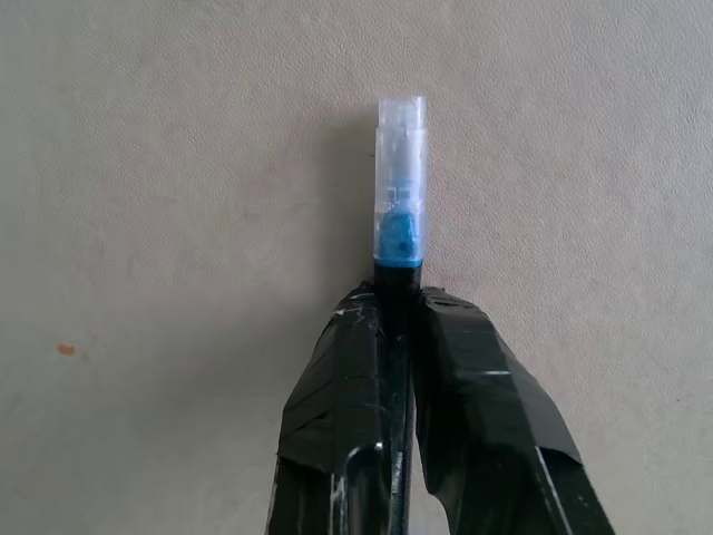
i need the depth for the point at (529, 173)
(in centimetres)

approx. 9.8 centimetres

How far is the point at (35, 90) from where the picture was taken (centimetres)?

approx. 9.2 centimetres

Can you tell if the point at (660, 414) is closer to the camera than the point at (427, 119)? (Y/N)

N

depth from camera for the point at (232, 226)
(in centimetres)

approx. 9.9 centimetres

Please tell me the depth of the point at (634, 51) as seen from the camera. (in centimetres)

approx. 9.2 centimetres

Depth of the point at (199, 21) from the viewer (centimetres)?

approx. 8.9 centimetres

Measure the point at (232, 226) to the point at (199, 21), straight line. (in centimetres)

approx. 4.3 centimetres

